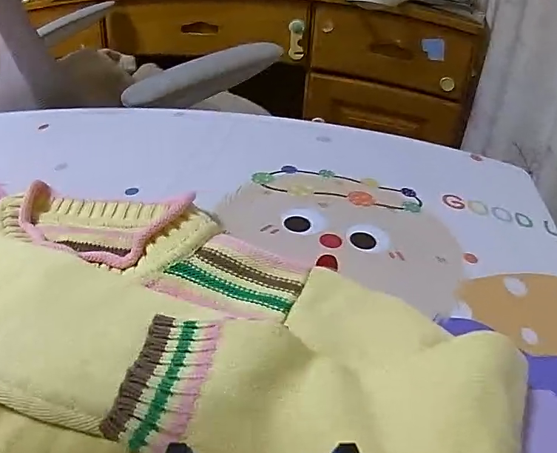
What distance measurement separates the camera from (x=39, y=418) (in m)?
0.171

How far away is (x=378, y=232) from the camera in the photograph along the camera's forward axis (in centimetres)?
31.1

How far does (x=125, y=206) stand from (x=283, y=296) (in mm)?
138

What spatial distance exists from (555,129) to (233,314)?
1.774 ft

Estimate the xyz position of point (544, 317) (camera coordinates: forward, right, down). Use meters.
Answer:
(0.258, 0.176, 0.050)

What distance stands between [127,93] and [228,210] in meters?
0.293

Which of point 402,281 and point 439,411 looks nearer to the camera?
point 439,411

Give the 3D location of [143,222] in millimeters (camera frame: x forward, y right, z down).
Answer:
(294, -90, -5)

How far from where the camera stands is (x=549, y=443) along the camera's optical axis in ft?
0.605

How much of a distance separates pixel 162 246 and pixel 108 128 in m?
0.234

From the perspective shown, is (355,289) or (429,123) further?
(429,123)

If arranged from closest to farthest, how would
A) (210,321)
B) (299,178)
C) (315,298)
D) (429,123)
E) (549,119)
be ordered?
(210,321) → (315,298) → (299,178) → (549,119) → (429,123)

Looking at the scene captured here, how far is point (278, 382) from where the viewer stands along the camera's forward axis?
6.86 inches

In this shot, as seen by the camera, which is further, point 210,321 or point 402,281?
point 402,281

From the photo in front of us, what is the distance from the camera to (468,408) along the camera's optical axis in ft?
0.508

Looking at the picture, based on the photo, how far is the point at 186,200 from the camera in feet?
0.911

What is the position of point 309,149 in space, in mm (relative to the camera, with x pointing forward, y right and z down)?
(406, 28, -71)

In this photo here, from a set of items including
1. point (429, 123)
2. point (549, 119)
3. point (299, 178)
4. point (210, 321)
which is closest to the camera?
point (210, 321)

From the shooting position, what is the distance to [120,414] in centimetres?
15.7

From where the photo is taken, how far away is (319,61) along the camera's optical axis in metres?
0.955

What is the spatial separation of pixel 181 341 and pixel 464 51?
0.904 metres

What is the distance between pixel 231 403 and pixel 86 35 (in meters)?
1.129

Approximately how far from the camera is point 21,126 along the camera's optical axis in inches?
17.85
